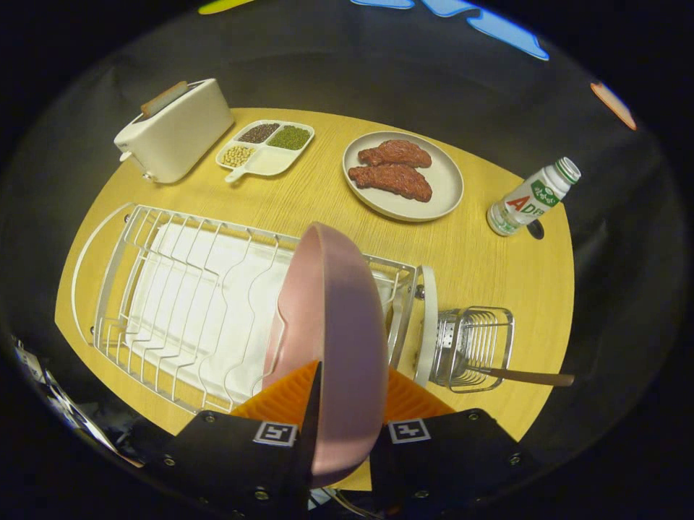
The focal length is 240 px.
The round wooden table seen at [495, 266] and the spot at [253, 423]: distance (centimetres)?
Around 38.1 cm.
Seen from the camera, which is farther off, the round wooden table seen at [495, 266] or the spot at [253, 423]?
The round wooden table seen at [495, 266].
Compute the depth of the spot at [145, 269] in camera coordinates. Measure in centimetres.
Around 27.6 cm.
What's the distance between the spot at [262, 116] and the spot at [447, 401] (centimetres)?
The distance is about 71.4 cm.
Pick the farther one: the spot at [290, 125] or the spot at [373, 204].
Probably the spot at [290, 125].
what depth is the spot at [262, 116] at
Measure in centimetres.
That's 42.9 cm.
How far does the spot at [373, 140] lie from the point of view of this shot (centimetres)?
It's about 38.2 cm away.
